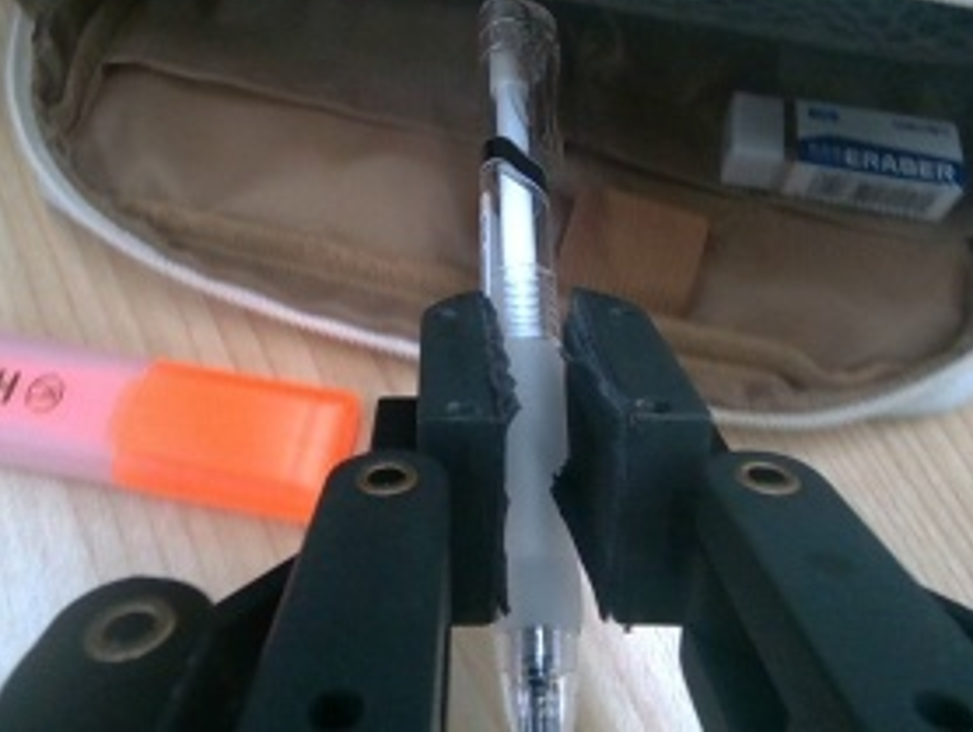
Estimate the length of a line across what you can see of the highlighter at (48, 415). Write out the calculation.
Real size ≈ 2.3 cm
Edges: (39, 469), (60, 348)
Size in the image = √((60 − 39)² + (469 − 348)²) = 123 px
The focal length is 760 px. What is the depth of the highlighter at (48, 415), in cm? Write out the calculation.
Depth = focal length × real size ÷ size in the image = 760 × 2.3 ÷ 123 = 14.2 cm
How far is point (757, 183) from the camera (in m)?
0.152
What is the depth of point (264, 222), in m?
0.160
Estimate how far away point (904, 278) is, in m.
0.145
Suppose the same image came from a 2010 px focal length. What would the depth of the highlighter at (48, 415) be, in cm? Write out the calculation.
Depth = focal length × real size ÷ size in the image = 2010 × 2.3 ÷ 123 = 37.6 cm
